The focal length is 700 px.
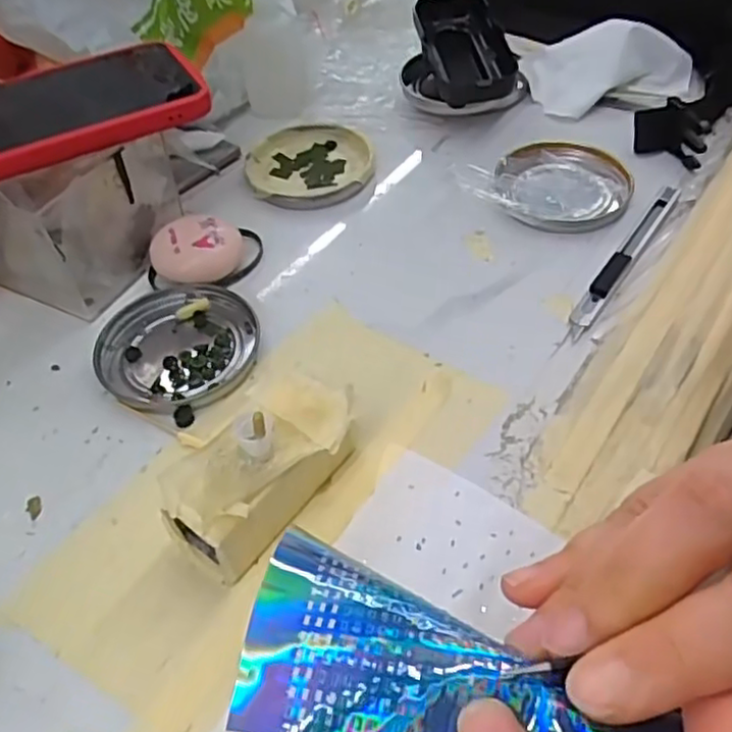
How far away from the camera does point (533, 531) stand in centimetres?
27.5

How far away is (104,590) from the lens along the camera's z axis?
0.272m

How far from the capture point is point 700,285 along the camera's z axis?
35.1 cm

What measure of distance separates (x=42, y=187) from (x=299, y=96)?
205 millimetres

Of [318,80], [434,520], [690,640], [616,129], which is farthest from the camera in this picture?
[318,80]

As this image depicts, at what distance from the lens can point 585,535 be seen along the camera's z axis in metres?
0.184

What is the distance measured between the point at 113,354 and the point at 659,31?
41.5 cm

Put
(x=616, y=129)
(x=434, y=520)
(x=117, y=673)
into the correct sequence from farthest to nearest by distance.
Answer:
(x=616, y=129), (x=434, y=520), (x=117, y=673)

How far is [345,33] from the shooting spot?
57.3cm

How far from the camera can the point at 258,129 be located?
0.506 metres

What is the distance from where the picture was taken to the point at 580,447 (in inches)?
11.78

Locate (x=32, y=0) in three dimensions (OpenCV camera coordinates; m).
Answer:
(-0.201, -0.220, 0.421)

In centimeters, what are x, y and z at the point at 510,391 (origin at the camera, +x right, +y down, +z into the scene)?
(6.7, 1.2, 32.3)

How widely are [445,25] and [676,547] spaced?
1.517 feet

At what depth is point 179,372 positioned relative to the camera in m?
0.338

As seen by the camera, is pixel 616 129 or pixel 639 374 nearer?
pixel 639 374

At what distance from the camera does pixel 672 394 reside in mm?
314

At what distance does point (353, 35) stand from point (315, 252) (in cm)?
27.5

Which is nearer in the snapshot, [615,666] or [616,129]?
[615,666]

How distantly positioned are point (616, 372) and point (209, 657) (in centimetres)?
21.3

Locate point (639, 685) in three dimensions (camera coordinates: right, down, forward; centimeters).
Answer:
(5.4, 6.3, 13.7)

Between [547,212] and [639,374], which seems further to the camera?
[547,212]

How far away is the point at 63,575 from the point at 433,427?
0.164 metres
